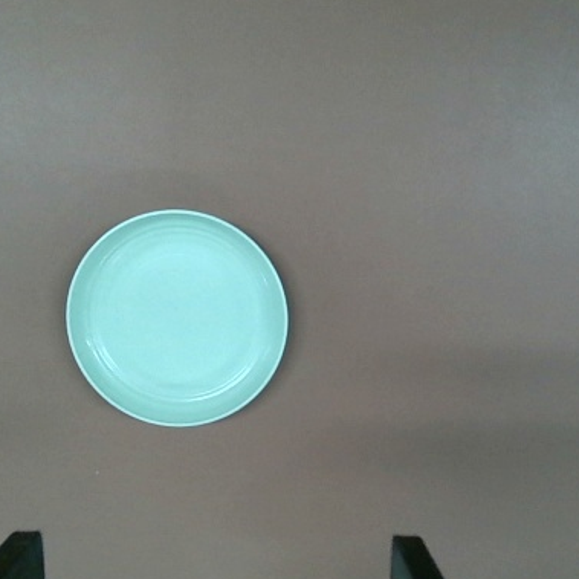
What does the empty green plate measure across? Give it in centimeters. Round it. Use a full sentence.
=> Width-wise, the empty green plate comes in at 20 centimetres.
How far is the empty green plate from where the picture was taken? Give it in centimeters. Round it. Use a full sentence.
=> The empty green plate sits 55 centimetres from the camera.
